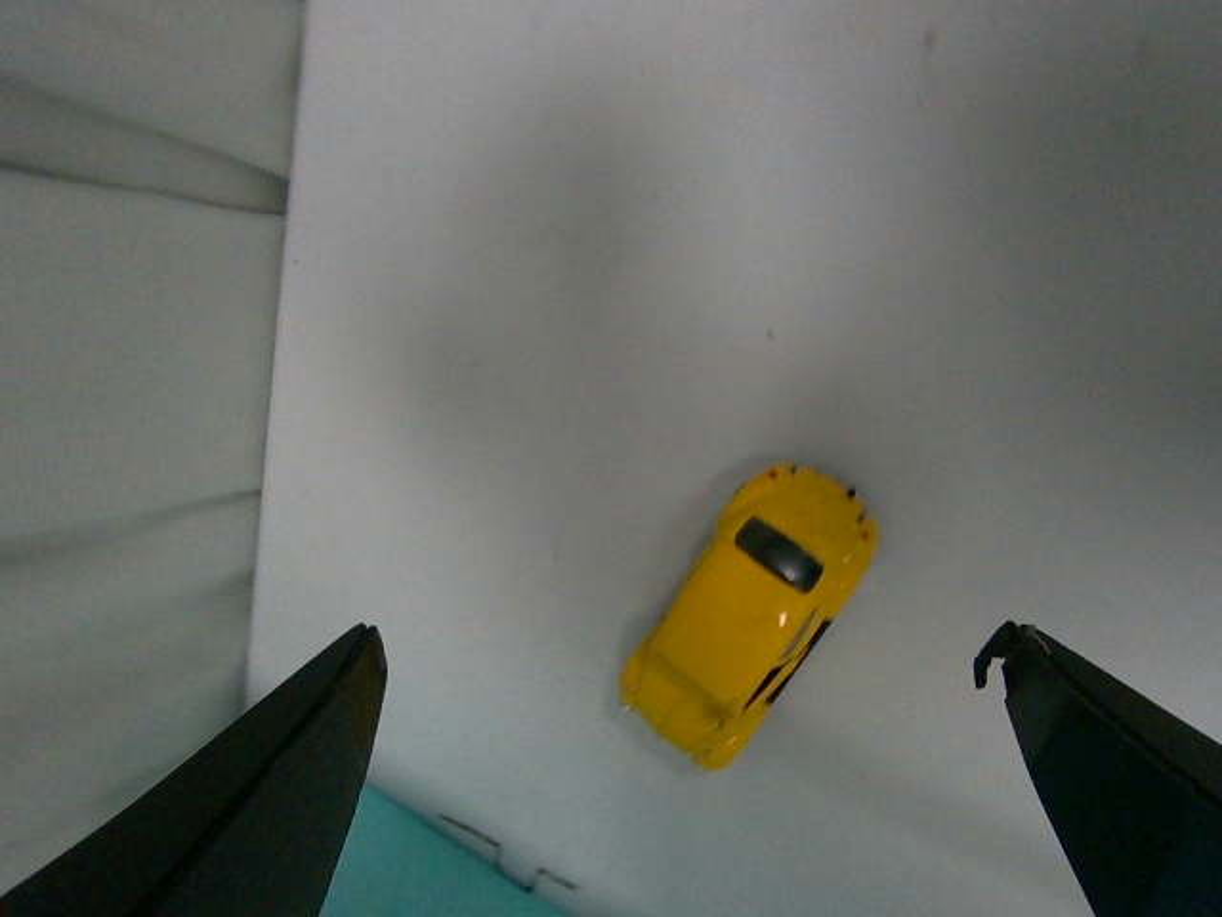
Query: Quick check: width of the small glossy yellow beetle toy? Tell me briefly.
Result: Somewhere near 1.7 inches.
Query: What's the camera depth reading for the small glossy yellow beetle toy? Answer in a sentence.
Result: I'd estimate 8.5 inches.
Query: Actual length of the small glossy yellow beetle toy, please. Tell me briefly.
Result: Roughly 4.0 inches.
